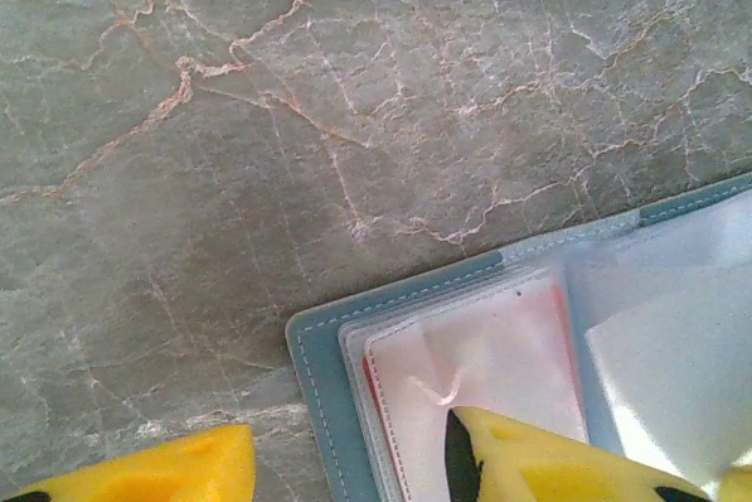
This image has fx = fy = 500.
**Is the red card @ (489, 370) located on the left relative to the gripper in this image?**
no

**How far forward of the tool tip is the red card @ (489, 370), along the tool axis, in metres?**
about 0.037 m

